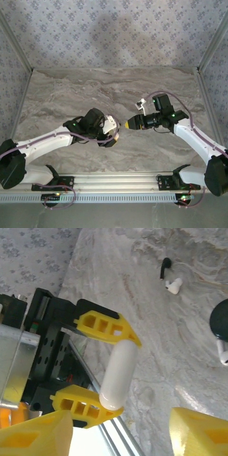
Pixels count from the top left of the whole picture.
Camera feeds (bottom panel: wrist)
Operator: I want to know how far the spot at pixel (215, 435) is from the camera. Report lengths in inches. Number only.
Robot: 2.8
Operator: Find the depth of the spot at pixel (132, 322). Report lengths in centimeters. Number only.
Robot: 36.4
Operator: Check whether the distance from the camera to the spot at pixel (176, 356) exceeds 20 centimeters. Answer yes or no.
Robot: Yes
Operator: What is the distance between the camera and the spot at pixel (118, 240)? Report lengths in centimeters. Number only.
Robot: 43.6
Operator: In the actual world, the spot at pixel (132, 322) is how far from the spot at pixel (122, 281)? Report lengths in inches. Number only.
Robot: 3.8
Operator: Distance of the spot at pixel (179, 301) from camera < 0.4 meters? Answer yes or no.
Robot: Yes
